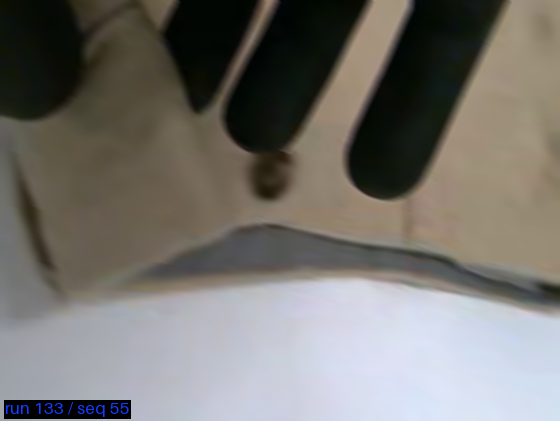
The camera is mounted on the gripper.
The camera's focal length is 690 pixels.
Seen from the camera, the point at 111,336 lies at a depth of 195 mm.
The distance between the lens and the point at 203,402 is 214 mm.
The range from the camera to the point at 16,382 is 174 mm.
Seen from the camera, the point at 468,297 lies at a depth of 335 mm.
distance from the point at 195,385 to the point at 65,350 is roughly 46 mm
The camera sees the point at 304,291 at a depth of 253 mm.
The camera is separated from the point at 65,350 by 184 mm.
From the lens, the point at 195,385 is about 212 mm away.
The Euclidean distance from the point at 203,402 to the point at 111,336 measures 39 mm.
